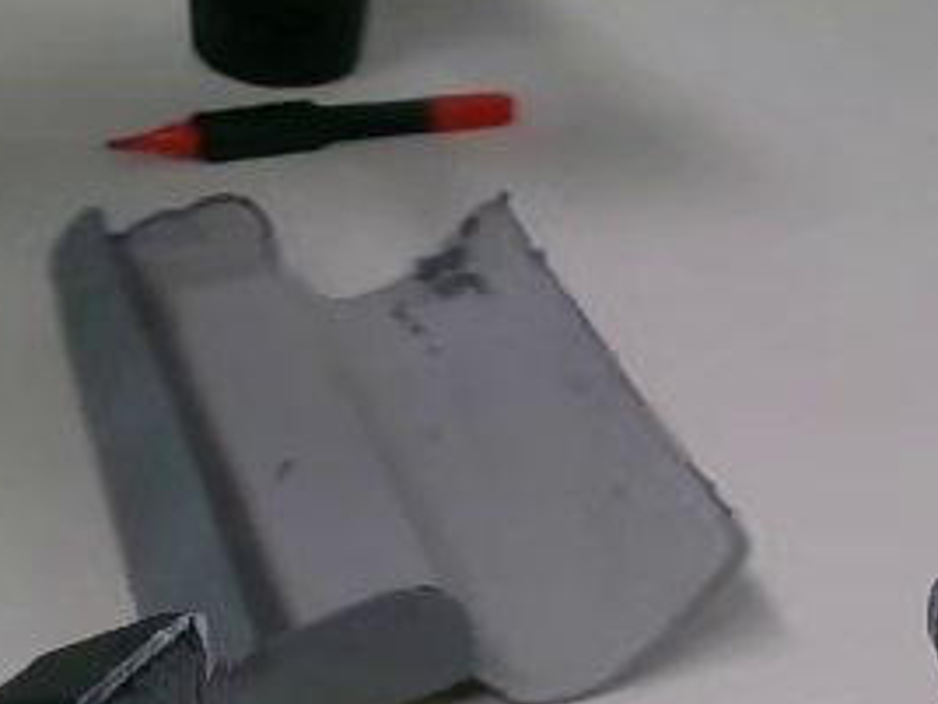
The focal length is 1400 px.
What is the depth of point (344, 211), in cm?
41.7
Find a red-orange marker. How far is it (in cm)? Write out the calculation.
Pixel: (309, 124)
Endpoints: (110, 148), (513, 103)
Size in the image = √((513 − 110)² + (148 − 103)²) = 406 px
Physical size ≈ 13.6 cm
Distance from the camera = focal length × physical size / size in the image = 1400 × 13.6 / 406 = 46.9 cm
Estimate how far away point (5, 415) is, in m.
0.331
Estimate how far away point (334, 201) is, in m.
0.422
